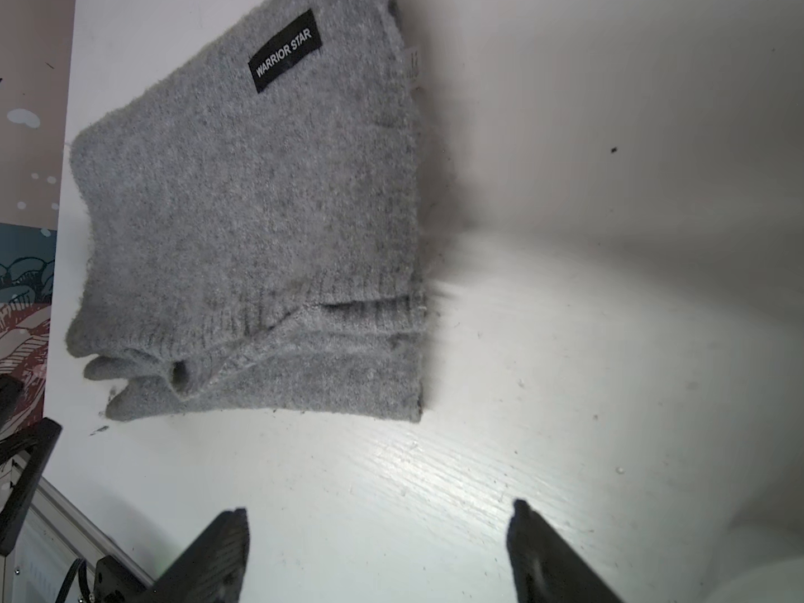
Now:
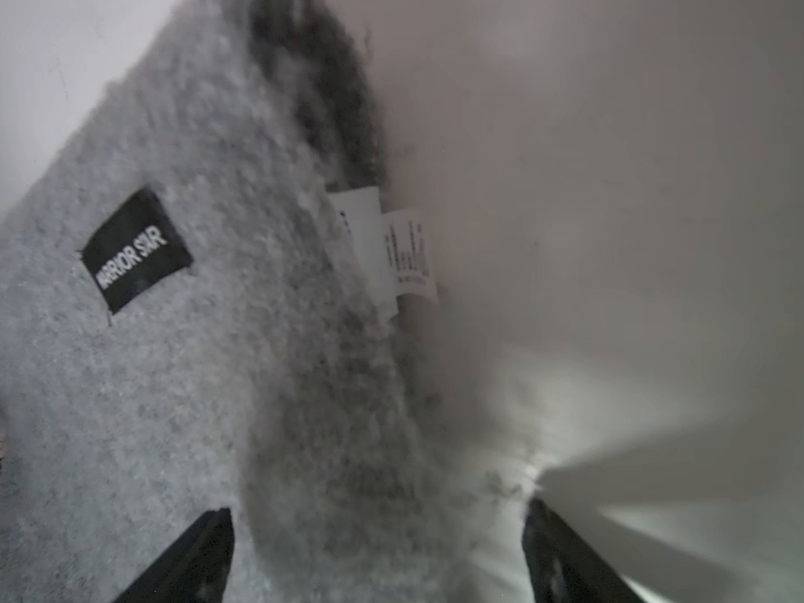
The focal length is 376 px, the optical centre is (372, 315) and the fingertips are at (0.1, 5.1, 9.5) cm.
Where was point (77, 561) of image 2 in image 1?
[166, 299]
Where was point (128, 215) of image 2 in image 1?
[292, 27]
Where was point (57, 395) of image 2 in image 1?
[187, 170]
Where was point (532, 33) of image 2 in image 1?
out of view
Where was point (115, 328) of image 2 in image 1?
[253, 107]
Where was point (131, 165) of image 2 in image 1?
[301, 3]
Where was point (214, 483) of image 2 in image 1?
[302, 179]
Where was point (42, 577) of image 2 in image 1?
[135, 315]
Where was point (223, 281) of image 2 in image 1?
[335, 51]
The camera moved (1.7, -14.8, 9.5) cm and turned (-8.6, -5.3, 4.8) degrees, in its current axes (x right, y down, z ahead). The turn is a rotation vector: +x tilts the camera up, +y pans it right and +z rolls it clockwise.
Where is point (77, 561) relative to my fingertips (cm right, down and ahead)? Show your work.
Same point in image 1: (166, 299)
Lens distortion: small
Corrected for the turn = (166, 299) rotated by (8.6, 5.3, -4.8) degrees = (204, 259)
Disparity in y = 259 - 561 = -302 px
Pixels from centre = 259 - 315 = -56 px
Depth = (focal length × move down - pixels from centre × move ahead) / disparity = (376 × (-14.8) - (-56) × 9.5) / (-302) = (-5564.8 - (-532)) / (-302) = -5032.8 / (-302) = 16.7 cm
Right of the camera ≈ -13.2 cm
Down from the camera ≈ 10.3 cm
Offset = (right, down, depth) - fingertips = (-13.2, 10.3, 16.7) - (0.1, 5.1, 9.5) = (-13.3, 5.2, 7.2) cm
If I closed now, would that point be between the fingertips? no
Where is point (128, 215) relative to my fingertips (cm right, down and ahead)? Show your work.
Same point in image 1: (292, 27)
Lens distortion: small, but non-square pixels can throw off triangulation
Depth by eye ≈ 9.5 cm
Right of the camera ≈ -6.2 cm
Down from the camera ≈ -2.3 cm
Offset = (right, down, depth) - fingertips = (-6.2, -2.3, 9.5) - (0.1, 5.1, 9.5) = (-6.3, -7.4, 0.0) cm
If I closed now, would that point be between the fingertips? no
